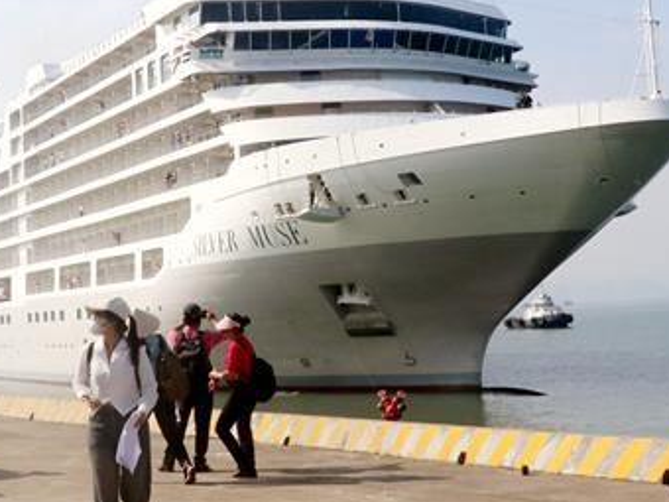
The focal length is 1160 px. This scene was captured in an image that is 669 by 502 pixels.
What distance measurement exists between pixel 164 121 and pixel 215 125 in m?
2.40

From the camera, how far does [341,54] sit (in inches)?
1203

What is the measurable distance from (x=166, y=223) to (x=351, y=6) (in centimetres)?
812

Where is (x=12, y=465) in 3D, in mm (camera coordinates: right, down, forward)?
(-3485, 2322, 13023)

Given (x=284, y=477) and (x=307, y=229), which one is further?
(x=307, y=229)

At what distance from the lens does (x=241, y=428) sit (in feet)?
37.1

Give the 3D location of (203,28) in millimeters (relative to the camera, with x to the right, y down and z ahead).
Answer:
(-3491, -5944, 31118)

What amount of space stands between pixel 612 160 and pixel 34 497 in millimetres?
16511

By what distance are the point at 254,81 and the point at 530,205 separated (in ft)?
31.3

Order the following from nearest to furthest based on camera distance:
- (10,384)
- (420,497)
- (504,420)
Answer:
(420,497) < (504,420) < (10,384)

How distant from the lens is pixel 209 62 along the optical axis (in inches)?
1212

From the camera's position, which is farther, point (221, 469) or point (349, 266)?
point (349, 266)

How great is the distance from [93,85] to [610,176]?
22.5 meters

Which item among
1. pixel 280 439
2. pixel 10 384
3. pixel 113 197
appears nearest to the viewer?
pixel 280 439

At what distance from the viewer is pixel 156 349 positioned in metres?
10.4

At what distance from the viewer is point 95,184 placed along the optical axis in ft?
126

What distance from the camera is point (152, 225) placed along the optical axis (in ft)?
115

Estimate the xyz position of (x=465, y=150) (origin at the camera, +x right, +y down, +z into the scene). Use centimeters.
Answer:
(274, -210, 2416)

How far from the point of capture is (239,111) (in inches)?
1203

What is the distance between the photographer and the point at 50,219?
147 ft

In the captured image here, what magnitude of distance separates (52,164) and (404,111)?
19.9 metres

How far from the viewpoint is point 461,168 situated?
24326 mm

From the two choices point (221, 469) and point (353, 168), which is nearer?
point (221, 469)
